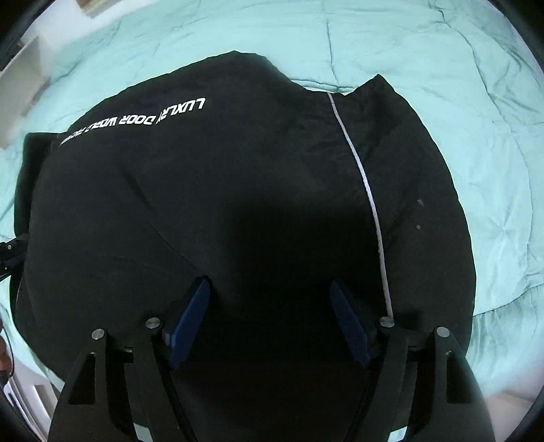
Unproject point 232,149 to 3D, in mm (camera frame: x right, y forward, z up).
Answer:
(-24, 129, 51)

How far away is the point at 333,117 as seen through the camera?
0.449ft

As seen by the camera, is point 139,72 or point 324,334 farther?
point 139,72

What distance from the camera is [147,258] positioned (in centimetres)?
12.1

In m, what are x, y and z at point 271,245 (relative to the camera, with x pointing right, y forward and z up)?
(0.001, 0.116, -0.010)

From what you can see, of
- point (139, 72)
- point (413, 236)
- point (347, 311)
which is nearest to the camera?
point (347, 311)

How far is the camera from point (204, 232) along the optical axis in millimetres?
121

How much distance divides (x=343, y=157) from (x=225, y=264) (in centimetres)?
10.0

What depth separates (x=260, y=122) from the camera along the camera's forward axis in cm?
13.1

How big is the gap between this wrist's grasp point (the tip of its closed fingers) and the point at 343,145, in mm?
106

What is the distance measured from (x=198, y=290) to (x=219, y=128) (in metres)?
0.107

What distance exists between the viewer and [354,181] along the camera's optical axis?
0.122 meters

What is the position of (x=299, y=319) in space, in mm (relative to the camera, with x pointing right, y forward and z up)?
(16, 104, -49)

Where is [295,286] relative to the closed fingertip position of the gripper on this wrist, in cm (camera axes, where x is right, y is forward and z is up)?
(1.4, -1.8, 0.4)

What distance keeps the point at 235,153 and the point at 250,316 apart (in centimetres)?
10.0

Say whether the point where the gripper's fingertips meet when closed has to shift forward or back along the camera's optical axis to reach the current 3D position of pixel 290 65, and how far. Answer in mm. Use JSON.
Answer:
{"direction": "forward", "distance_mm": 50}

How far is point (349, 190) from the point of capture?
4.74 inches

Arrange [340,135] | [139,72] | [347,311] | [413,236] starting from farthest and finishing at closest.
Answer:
[139,72]
[340,135]
[413,236]
[347,311]

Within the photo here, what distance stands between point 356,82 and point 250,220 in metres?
0.193

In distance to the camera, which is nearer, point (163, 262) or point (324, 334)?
point (324, 334)

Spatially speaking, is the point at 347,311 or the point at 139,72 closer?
the point at 347,311

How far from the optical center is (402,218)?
11.0 cm

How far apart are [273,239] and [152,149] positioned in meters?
0.118

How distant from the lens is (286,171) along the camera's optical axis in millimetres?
125

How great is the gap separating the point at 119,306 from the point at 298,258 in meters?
0.126

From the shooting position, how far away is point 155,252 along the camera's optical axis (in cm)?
12.3

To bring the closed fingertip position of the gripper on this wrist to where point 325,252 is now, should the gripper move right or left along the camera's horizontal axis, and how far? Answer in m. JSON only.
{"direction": "right", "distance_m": 0.030}
